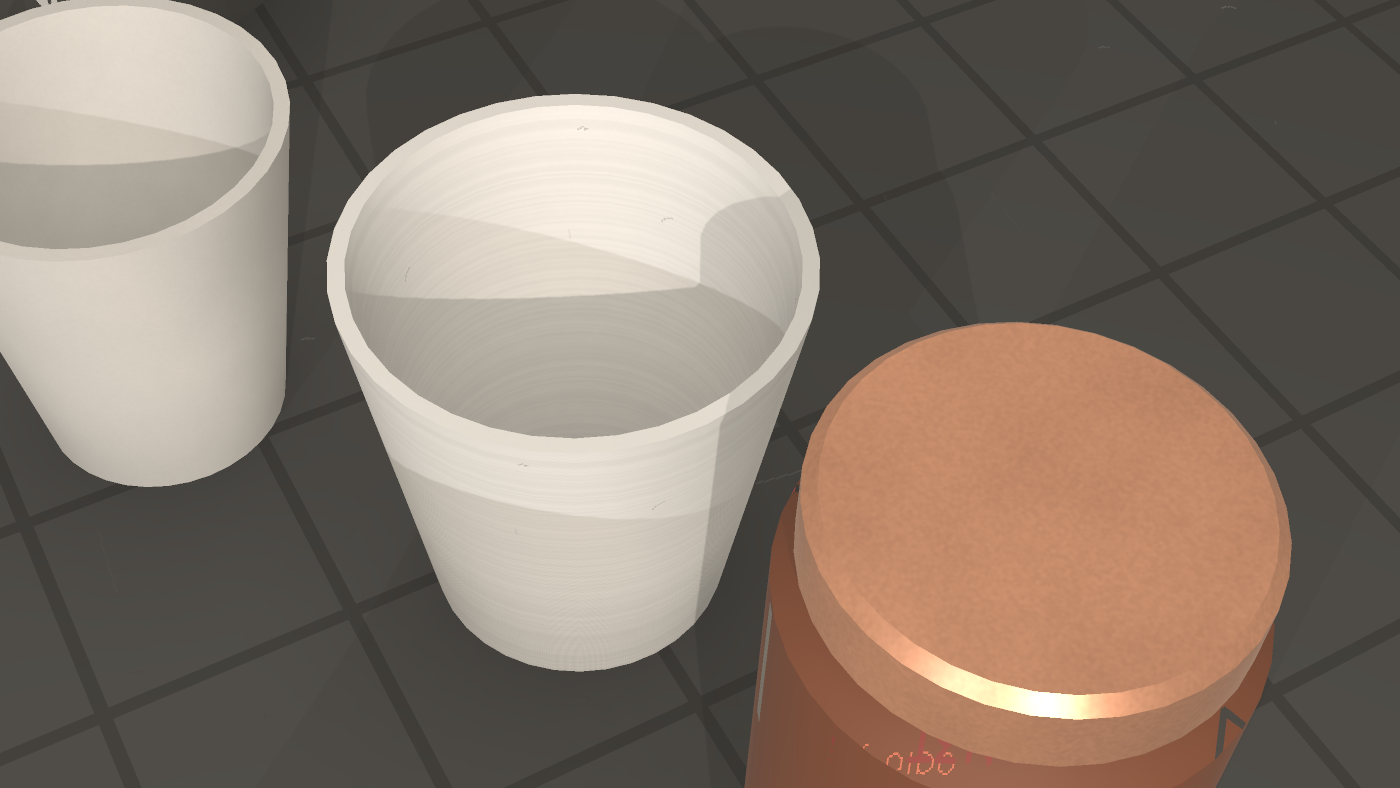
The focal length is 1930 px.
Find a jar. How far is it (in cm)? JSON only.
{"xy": [1019, 574], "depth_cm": 23.0}
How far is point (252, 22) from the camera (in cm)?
49.7
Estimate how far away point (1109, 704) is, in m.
0.220
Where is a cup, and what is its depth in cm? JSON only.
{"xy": [121, 165], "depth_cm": 40.2}
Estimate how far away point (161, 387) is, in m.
0.372
